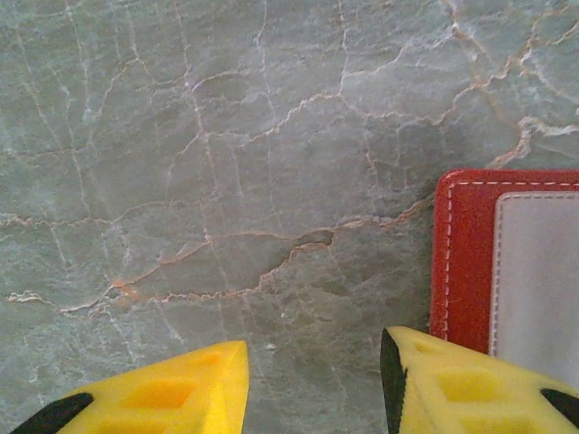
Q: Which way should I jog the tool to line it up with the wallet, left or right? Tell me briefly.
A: Should be right.
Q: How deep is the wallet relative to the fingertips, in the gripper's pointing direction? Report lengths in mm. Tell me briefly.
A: Roughly 7 millimetres.
